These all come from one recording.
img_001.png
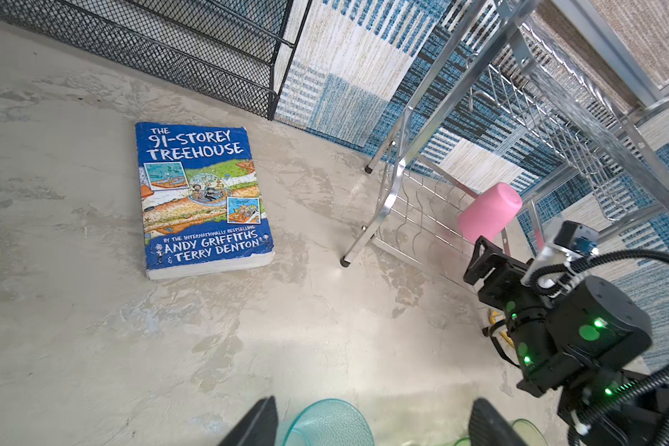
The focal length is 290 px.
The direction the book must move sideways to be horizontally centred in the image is right.
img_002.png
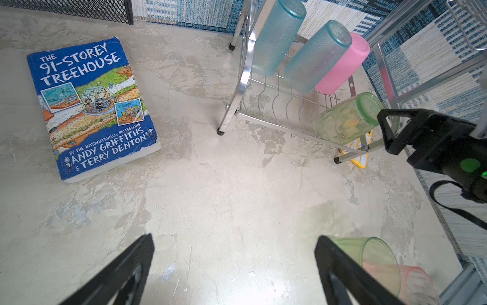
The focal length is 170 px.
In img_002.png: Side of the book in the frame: left.
